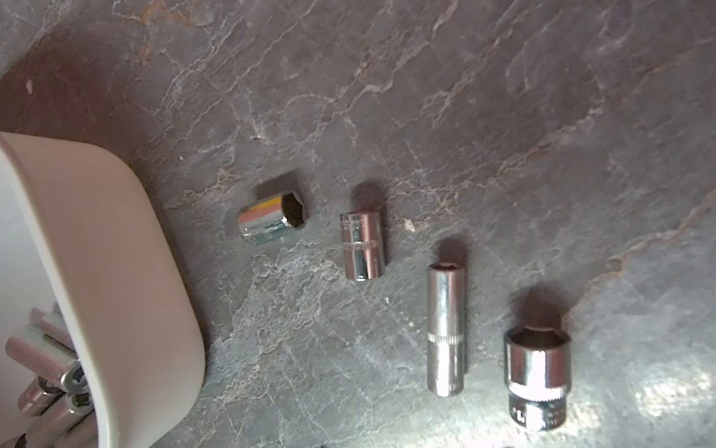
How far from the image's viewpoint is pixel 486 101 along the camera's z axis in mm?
160

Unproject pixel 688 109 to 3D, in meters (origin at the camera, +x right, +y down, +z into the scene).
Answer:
(0.111, -0.036, 0.132)

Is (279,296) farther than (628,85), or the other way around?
(279,296)

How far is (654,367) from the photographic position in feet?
0.47

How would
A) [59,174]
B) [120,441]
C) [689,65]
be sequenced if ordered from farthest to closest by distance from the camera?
[59,174], [120,441], [689,65]

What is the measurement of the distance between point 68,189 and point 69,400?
0.13 m

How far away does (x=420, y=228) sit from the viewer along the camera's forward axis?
0.579 feet

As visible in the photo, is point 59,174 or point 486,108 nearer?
point 486,108

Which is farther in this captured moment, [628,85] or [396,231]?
[396,231]

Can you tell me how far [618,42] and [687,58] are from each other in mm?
22

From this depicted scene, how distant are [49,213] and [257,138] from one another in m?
0.08

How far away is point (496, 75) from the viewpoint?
15.8cm

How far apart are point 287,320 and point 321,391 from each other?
3.6 centimetres

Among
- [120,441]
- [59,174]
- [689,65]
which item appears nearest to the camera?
[689,65]

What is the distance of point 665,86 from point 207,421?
0.25 m

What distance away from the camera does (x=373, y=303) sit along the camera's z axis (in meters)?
0.19

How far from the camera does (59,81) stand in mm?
255

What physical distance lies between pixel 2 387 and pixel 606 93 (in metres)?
0.38

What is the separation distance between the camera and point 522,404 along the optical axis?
0.15 m

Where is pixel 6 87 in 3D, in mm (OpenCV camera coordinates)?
(-201, -73, 274)

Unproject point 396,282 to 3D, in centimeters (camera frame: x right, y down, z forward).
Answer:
(1.7, 2.4, 18.4)

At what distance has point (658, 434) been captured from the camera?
0.476 ft

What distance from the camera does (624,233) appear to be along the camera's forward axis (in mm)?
144
